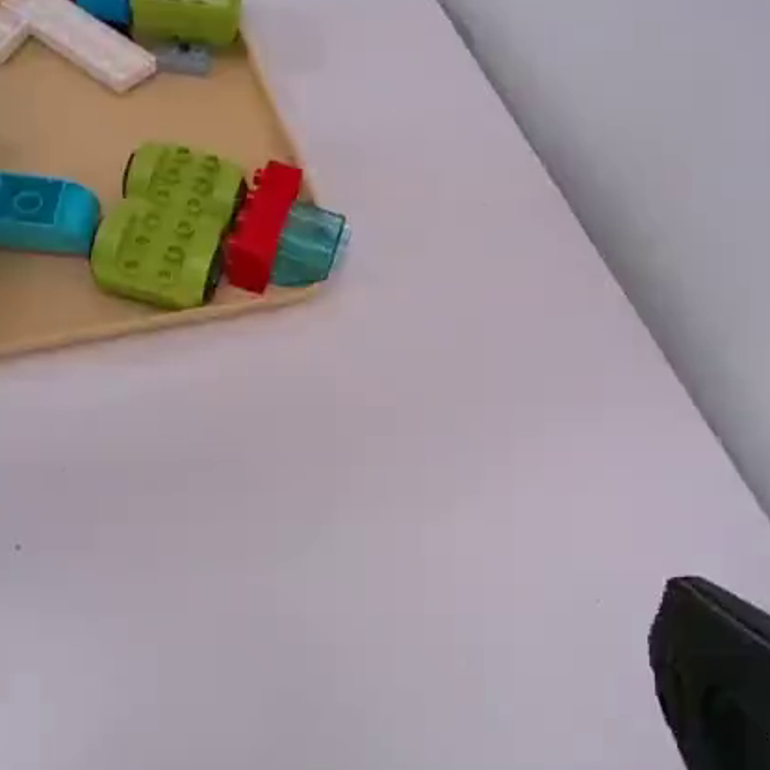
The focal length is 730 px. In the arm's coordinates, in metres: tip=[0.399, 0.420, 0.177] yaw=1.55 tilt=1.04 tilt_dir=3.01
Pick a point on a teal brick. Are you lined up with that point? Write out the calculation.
Teal brick: pixel (310, 243)
Spot straight below the gripper: (211, 757)
Error right in the image ≈ 0.031 m
Error up in the image ≈ 0.224 m
Image right, in the arm's axes = (cos(yaw), sin(yaw)) = (cos(1.55), sin(1.55)) = (0.021, 1.000)
Image up, in the arm's axes = (-sin(yaw), cos(yaw)) = (-1.000, 0.021)
Move = error right × image right + error up × image up = 0.031 × (0.021, 1.000) + 0.224 × (-1.000, 0.021) = (-0.223, 0.036) m
Goal = tip + move = (0.399, 0.420) + (-0.223, 0.036) = (0.176, 0.456) m
Length of the move = √((-0.223)² + 0.036²) = 0.226 m
Lined up (within 0.02 m)? 0.226 ≥ 0.02, so no
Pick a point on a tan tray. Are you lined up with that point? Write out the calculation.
Tan tray: pixel (49, 125)
Spot straight below the gripper: (211, 757)
Error right in the image ≈ -0.115 m
Error up in the image ≈ 0.312 m
Image right, in the arm's axes = (cos(yaw), sin(yaw)) = (cos(1.55), sin(1.55)) = (0.021, 1.000)
Image up, in the arm's axes = (-sin(yaw), cos(yaw)) = (-1.000, 0.021)
Move = error right × image right + error up × image up = -0.115 × (0.021, 1.000) + 0.312 × (-1.000, 0.021) = (-0.314, -0.108) m
Goal = tip + move = (0.399, 0.420) + (-0.314, -0.108) = (0.085, 0.312) m
Length of the move = √((-0.314)² + (-0.108)²) = 0.332 m
Lined up (within 0.02 m)? 0.332 ≥ 0.02, so no
